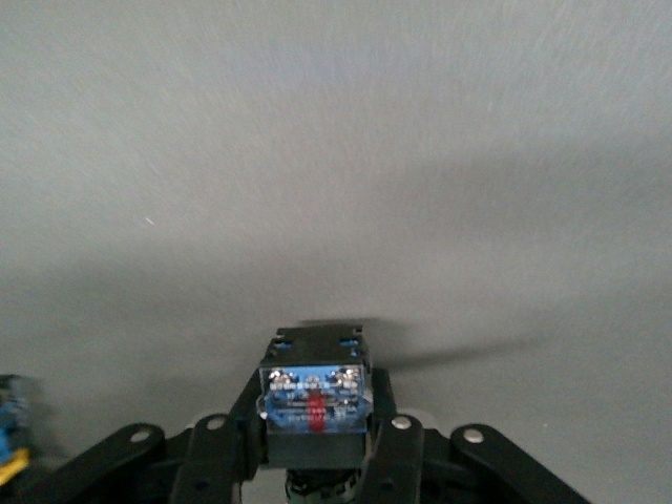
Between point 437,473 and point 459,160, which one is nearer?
point 437,473

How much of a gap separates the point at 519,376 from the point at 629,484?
0.07 metres

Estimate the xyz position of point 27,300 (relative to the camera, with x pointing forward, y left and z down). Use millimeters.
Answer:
(171, 132, 20)

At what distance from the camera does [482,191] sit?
14.7 centimetres

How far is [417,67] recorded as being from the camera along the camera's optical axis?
139mm

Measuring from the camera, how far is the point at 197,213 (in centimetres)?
15.7

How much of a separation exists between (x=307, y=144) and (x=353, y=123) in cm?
1.8

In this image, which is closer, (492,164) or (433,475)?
(433,475)

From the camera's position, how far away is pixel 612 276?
5.96 inches

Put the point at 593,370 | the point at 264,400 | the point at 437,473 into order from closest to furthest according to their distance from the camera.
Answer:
the point at 437,473 → the point at 264,400 → the point at 593,370

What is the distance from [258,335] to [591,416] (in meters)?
0.14

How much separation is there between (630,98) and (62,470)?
0.20m

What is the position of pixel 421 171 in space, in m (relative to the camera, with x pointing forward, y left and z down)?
(0.147, -0.030, -0.030)

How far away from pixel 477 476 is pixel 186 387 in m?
0.13

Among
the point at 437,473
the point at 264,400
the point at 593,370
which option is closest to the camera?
the point at 437,473

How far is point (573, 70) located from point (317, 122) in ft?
0.29

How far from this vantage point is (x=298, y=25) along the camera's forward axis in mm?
138

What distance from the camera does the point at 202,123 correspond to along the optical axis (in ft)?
0.49

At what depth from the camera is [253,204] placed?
0.506 ft

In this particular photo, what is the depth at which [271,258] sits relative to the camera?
159 millimetres

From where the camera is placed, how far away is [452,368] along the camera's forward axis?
0.17 m

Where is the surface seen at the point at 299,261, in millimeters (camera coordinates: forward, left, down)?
(158, 15, 3)

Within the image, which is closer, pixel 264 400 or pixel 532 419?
pixel 264 400
